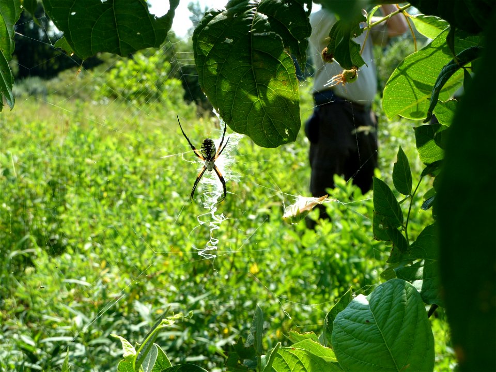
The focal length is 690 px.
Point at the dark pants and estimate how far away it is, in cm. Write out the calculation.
Location: (342, 145)
Opposite edges: (325, 194), (346, 101)
Apparent size = √((346 - 325)² + (194 - 101)²) = 95 px
True size ≈ 52.0 cm
Distance from the camera = focal length · true size / apparent size = 690 · 52.0 / 95 = 377.7 cm
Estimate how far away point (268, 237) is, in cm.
274.7
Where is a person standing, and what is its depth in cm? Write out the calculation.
Location: (344, 109)
Opposite edges: (327, 216), (383, 5)
Apparent size = √((383 - 327)² + (216 - 5)²) = 218 px
True size ≈ 117.9 cm
Distance from the camera = focal length · true size / apparent size = 690 · 117.9 / 218 = 373.2 cm
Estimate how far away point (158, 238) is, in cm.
273.9
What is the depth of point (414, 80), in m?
1.53
